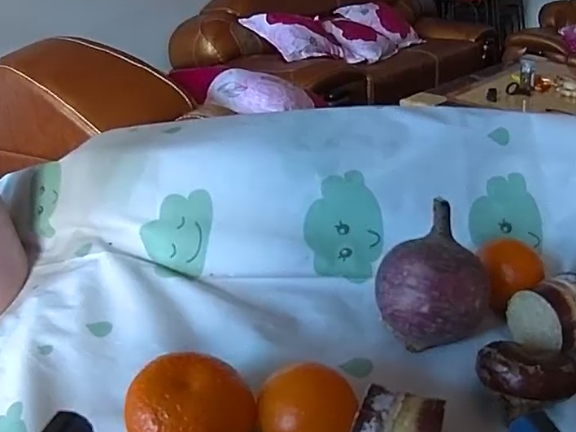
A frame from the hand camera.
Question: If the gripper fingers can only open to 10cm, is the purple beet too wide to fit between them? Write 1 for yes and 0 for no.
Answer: 0

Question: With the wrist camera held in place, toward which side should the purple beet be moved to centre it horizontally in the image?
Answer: Left.

